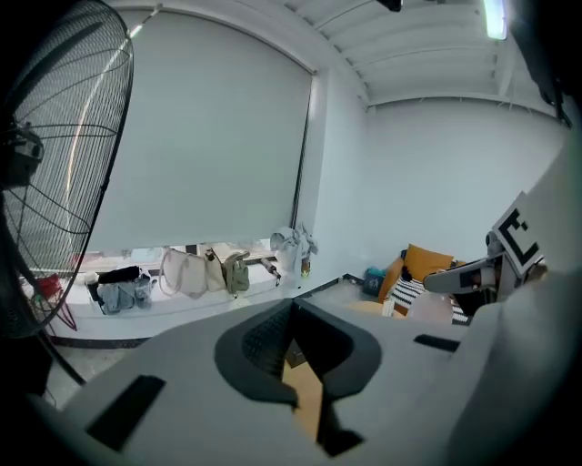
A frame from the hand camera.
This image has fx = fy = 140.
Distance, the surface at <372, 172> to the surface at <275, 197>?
4.6 ft

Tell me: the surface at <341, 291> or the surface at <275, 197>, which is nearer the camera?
the surface at <275, 197>

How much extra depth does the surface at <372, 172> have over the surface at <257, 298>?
2.1 ft

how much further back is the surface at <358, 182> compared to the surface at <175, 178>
3.0 ft

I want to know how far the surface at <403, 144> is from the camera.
4.2 ft

